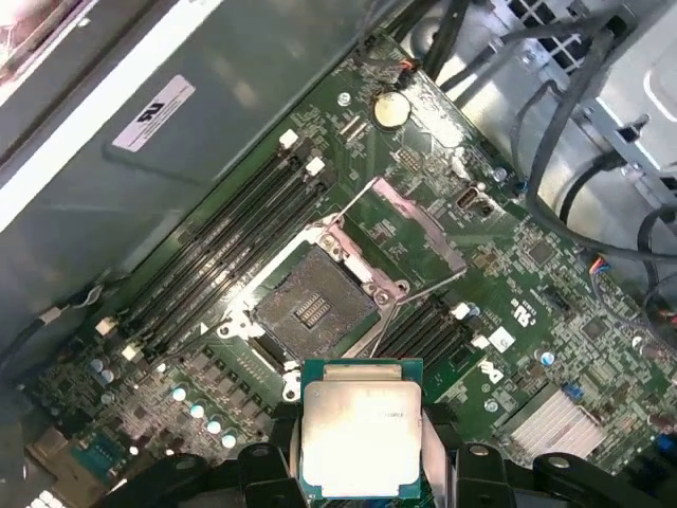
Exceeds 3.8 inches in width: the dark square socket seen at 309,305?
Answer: no
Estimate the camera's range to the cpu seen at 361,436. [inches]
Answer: approx. 5.7 inches
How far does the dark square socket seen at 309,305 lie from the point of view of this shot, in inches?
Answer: approx. 9.8 inches
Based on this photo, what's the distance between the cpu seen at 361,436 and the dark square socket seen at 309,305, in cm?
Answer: approx. 11.3 centimetres
